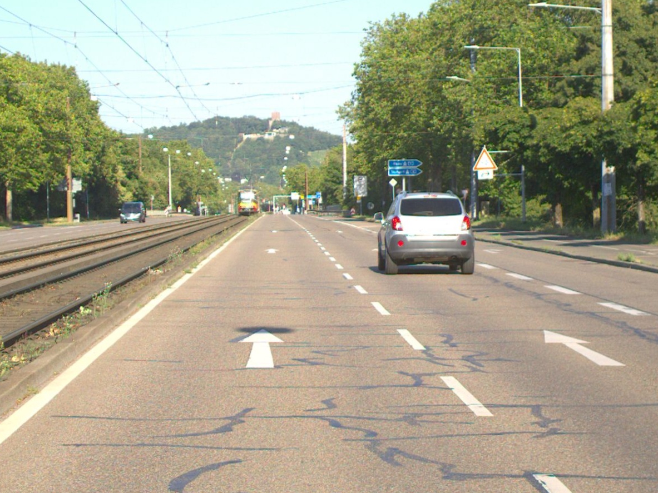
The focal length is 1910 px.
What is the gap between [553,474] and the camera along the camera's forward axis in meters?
10.5

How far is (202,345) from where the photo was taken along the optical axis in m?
19.2

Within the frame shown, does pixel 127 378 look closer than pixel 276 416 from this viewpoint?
No

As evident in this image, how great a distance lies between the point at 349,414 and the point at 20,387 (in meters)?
2.44

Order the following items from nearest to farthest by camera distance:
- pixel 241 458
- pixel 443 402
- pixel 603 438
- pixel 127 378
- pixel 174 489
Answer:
pixel 174 489
pixel 241 458
pixel 603 438
pixel 443 402
pixel 127 378

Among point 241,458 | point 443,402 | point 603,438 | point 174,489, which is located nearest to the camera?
point 174,489

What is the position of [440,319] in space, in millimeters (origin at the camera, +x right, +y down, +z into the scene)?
(1374, 901, 23607)

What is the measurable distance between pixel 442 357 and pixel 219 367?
2.40 meters

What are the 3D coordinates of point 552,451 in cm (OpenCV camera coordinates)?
(134, 122, 1145)

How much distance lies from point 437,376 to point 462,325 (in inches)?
243

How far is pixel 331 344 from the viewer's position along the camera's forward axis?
1944 centimetres

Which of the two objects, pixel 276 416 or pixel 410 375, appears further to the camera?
pixel 410 375

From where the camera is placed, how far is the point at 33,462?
10.8m

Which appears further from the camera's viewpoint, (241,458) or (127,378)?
(127,378)

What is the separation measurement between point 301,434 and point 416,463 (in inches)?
56.0

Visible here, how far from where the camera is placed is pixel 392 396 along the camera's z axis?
1456 cm

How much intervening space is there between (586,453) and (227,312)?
13901 millimetres

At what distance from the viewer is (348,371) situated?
16.7 metres

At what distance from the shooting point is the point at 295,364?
17200 millimetres

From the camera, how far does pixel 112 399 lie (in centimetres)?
1425

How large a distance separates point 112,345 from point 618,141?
44.1 meters

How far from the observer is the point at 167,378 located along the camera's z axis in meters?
15.9

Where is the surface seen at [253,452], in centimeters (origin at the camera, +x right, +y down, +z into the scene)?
(-45, 122, 1140)
